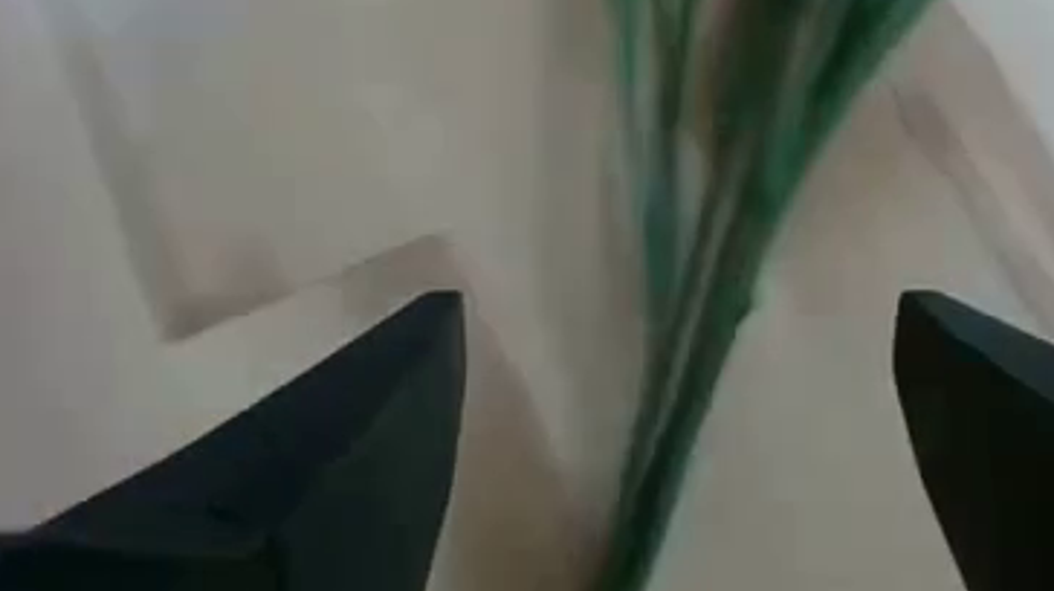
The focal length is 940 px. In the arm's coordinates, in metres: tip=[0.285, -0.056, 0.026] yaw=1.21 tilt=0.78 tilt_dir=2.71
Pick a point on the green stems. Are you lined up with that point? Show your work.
Green stems: pixel (705, 247)
Where the gripper would land if it went straight down: (667, 400)
Gap right in the image ≈ 0.007 m
Gap up in the image ≈ 0.024 m
Image right, in the arm's axes = (cos(yaw), sin(yaw)) = (cos(1.21), sin(1.21)) = (0.353, 0.936)
Image up, in the arm's axes = (-sin(yaw), cos(yaw)) = (-0.936, 0.353)
Move = gap right * image right + gap up * image up = 0.007 * (0.353, 0.936) + 0.024 * (-0.936, 0.353) = (-0.020, 0.015) m
Target = tip + move = (0.285, -0.056) + (-0.020, 0.015) = (0.265, -0.041) m
Distance to move = sqrt((-0.020)^2 + 0.015^2) = 0.025 m
Lined up (within 0.02 m)? 0.025 >= 0.02, so no
